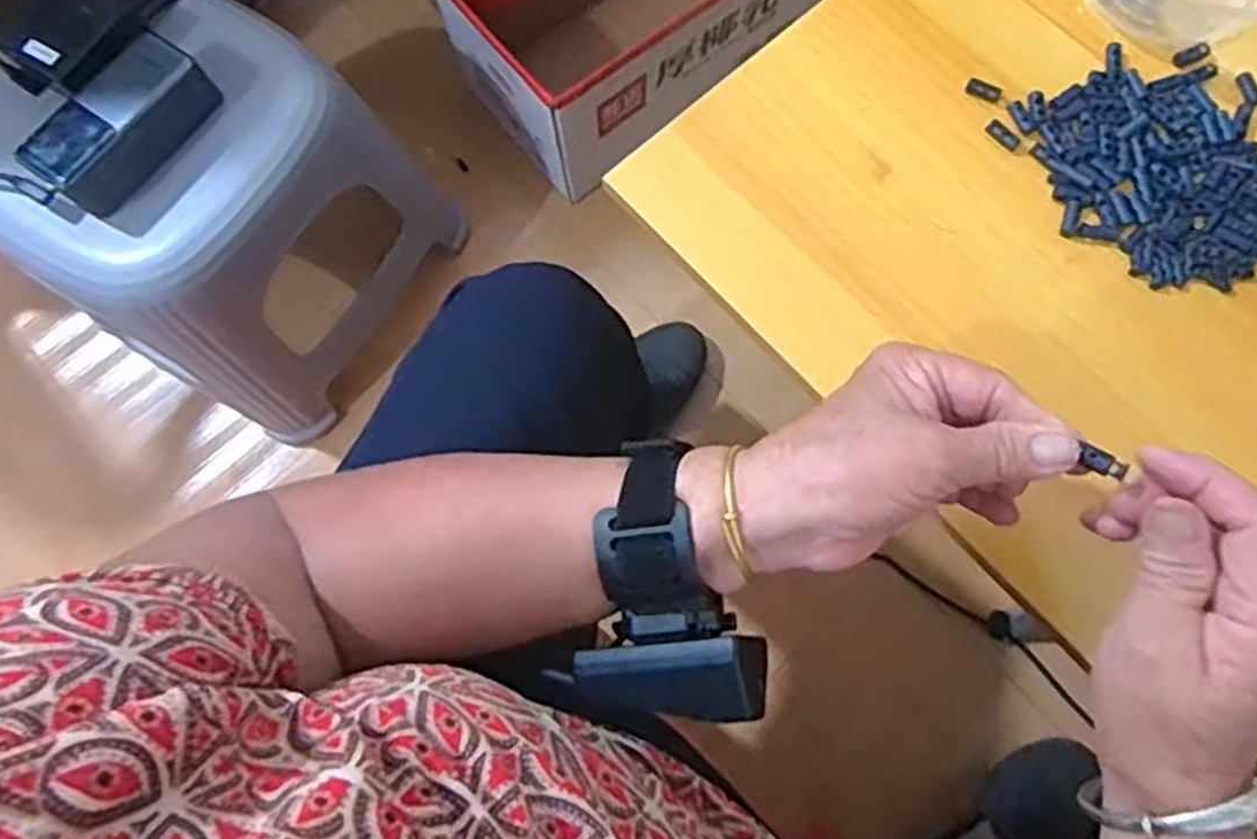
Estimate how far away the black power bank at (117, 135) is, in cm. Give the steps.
Edges: (55, 190), (191, 56)
Real size ≈ 14.1 cm
Size in the image = √((191 - 55)² + (190 - 56)²) = 191 px
Focal length ≈ 880 px
Distance = focal length × real size / size in the image = 880 × 14.1 / 191 = 65.0 cm
